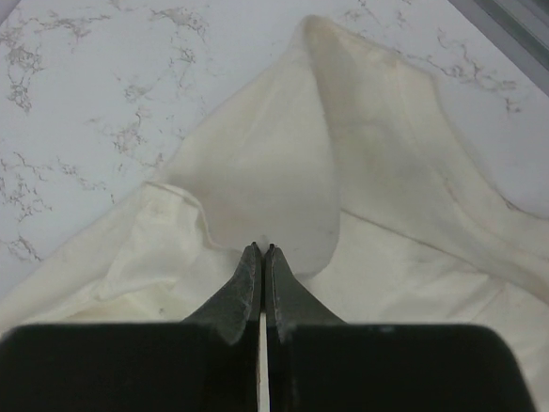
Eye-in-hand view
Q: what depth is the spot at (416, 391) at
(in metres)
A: 0.031
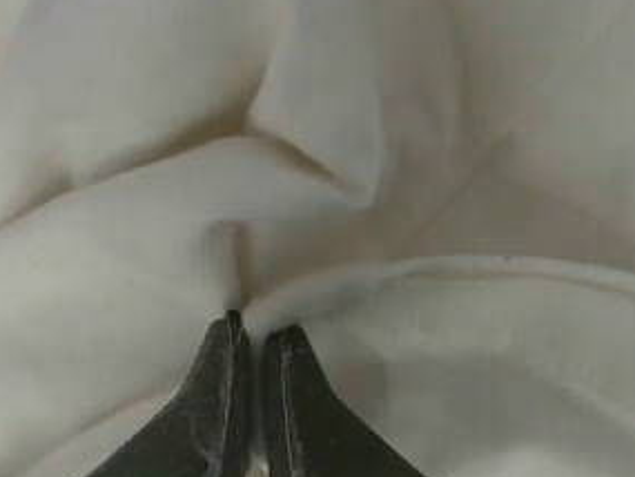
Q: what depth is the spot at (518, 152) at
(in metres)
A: 0.149
